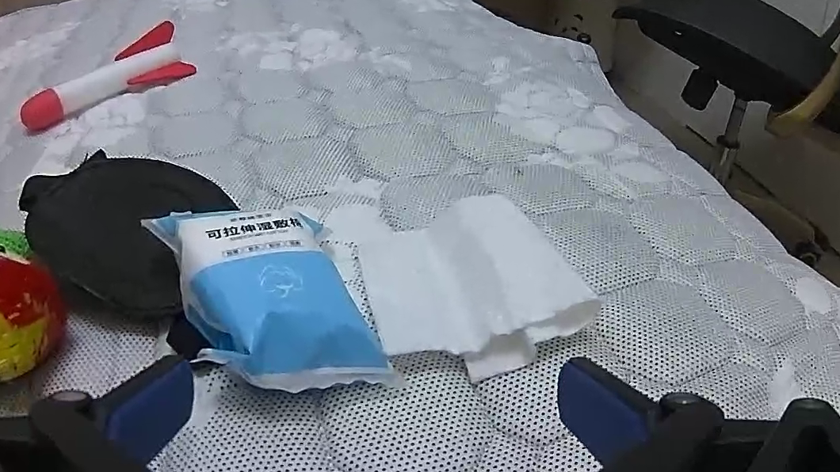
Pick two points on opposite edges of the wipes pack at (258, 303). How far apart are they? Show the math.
Real size ≈ 6.6 cm
Opposite edges: (198, 329), (336, 271)
Size in the image = √((336 − 198)² + (329 − 271)²) = 150 px
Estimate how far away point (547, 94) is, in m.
0.496
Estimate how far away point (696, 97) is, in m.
0.987
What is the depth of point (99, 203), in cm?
31.4
